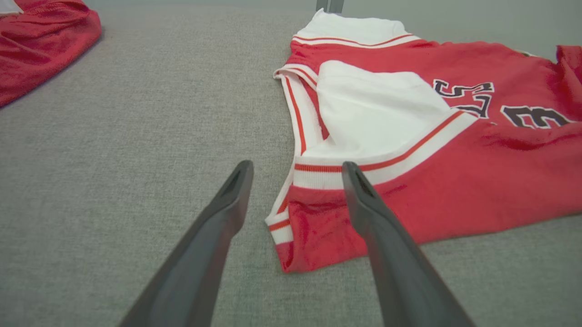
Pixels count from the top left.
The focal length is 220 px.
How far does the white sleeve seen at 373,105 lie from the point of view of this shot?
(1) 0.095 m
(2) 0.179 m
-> 2
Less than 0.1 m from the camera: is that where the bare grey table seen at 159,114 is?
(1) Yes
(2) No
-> 2
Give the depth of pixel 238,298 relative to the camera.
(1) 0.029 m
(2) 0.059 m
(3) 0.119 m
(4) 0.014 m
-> 3
